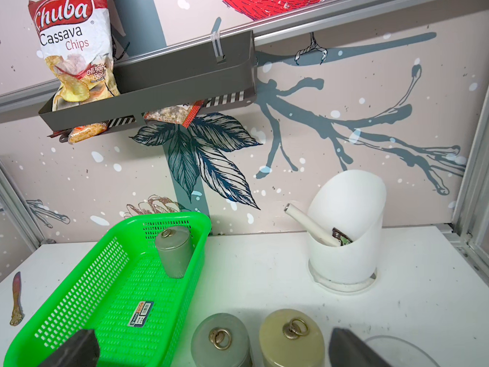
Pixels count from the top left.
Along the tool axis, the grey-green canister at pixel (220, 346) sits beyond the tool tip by 5 in.
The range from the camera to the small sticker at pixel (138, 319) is 19 in.
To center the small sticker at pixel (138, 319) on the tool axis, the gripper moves 6 in left and 13 in down.
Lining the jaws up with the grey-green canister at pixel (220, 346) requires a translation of 0 in right and 8 in down.
